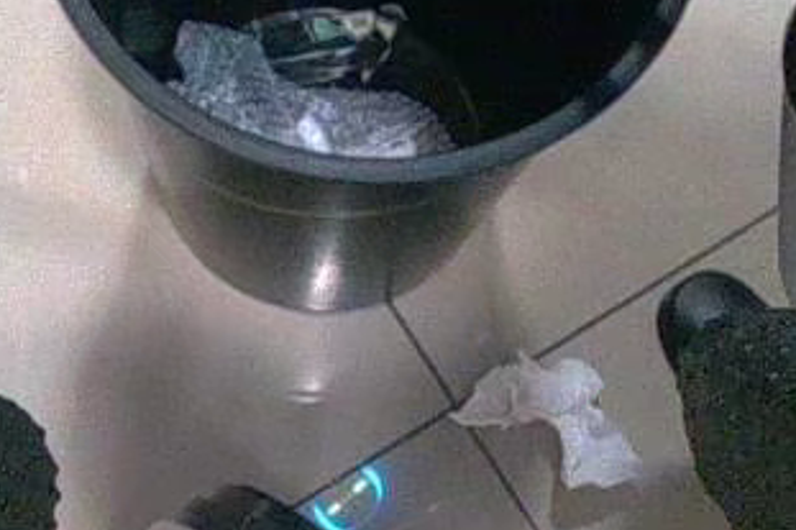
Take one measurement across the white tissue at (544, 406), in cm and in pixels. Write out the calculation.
True span ≈ 9.6 cm
Edges: (490, 374), (640, 462)
Span in pixels = √((640 - 490)² + (462 - 374)²) = 174 px
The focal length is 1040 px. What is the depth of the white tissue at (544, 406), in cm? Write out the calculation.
Depth = focal length · true span / span in pixels = 1040 · 9.6 / 174 = 57.4 cm
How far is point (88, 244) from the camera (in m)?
0.601
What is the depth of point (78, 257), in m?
0.600
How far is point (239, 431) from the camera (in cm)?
58.5
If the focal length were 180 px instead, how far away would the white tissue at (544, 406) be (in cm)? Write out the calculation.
Depth = focal length · true span / span in pixels = 180 · 9.6 / 174 = 9.9 cm
